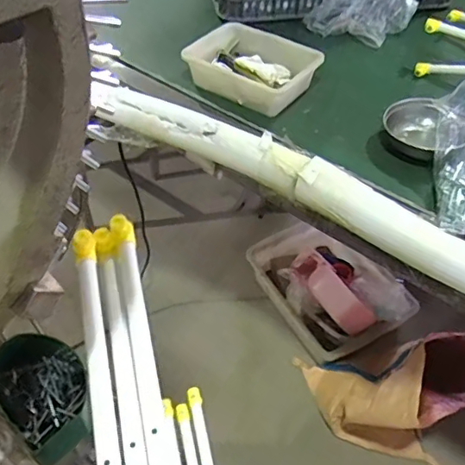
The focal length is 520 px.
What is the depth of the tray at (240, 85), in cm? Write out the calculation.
Endpoints: (186, 46), (302, 94)
Real span ≈ 25.1 cm
Span in pixels = √((302 - 186)² + (94 - 46)²) = 126 px
Depth = focal length × real span / span in pixels = 520 × 25.1 / 126 = 103.6 cm
